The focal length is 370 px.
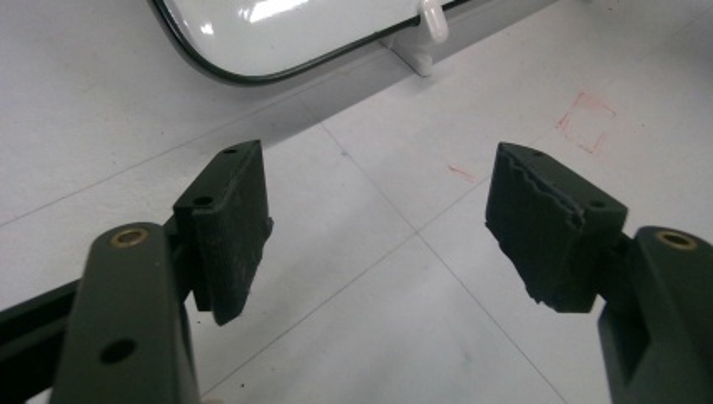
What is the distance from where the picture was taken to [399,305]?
0.468ft

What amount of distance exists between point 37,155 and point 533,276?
0.611 ft

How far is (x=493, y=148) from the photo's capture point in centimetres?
19.0

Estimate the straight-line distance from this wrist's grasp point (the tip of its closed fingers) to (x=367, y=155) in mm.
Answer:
69

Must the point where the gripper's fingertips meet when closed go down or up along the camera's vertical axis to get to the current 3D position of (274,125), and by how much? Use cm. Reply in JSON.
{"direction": "up", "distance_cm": 3.2}

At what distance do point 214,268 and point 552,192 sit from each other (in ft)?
0.252

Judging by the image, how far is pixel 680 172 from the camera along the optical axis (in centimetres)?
20.6

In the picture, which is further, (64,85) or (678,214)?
(678,214)

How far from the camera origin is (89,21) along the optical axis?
185 mm

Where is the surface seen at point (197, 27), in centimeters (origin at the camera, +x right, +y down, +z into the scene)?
(-5.7, -6.2, 13.0)

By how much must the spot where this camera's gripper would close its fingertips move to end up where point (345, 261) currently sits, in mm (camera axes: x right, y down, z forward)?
(-9, 29, 40)

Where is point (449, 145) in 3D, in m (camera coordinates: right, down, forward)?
(0.047, -0.029, 0.186)

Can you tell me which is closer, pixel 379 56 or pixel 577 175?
pixel 577 175

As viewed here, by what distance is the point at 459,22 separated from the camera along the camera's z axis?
0.236m

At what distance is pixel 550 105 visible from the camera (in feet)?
0.701

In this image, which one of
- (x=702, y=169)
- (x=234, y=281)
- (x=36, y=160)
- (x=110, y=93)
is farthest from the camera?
(x=702, y=169)

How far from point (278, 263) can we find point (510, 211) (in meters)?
0.087

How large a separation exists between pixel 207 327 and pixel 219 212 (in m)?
0.072

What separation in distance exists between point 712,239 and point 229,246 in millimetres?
236

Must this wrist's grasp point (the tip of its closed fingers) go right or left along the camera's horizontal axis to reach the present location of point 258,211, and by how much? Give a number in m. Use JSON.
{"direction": "left", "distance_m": 0.032}

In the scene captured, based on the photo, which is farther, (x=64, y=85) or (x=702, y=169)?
(x=702, y=169)

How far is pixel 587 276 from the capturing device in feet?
0.261

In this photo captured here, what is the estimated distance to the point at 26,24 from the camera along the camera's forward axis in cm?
17.7

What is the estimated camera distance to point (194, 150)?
16.0cm

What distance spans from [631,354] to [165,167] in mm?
163

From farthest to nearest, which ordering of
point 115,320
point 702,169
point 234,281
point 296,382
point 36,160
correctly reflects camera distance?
1. point 702,169
2. point 36,160
3. point 296,382
4. point 234,281
5. point 115,320

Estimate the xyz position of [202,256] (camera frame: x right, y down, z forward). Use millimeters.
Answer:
(-33, 12, 78)
